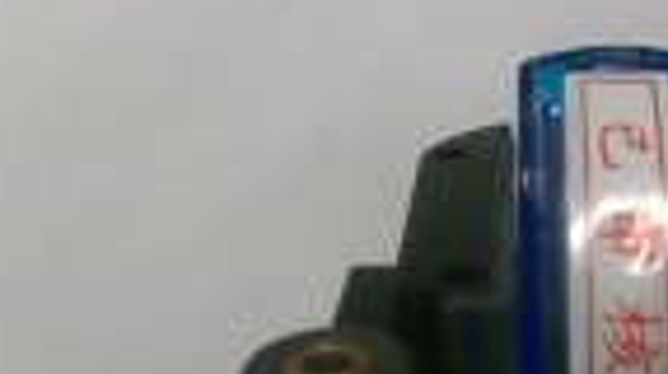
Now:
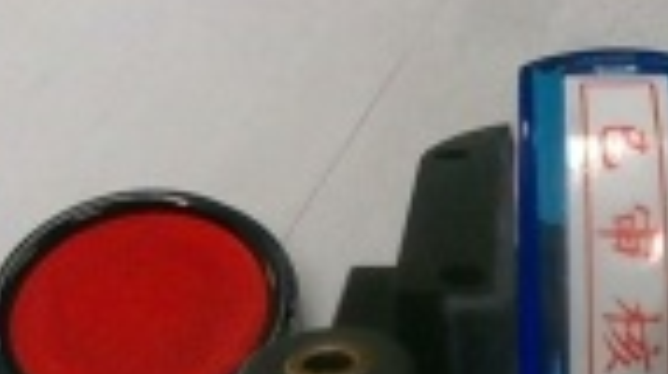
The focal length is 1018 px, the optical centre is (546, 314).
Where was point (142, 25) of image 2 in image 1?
out of view
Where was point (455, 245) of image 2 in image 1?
on the gripper
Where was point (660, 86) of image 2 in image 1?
moved
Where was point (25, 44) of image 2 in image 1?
out of view
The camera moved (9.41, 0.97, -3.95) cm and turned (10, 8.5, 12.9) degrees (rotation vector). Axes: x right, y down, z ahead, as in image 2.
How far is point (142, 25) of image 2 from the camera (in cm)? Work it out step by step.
Same point in image 1: out of view, so can't triangulate
Estimated depth ≈ 29.8 cm
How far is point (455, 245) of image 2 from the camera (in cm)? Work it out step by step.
Same point in image 1: it moves with the camera, so can't triangulate
Estimated depth ≈ 9.3 cm
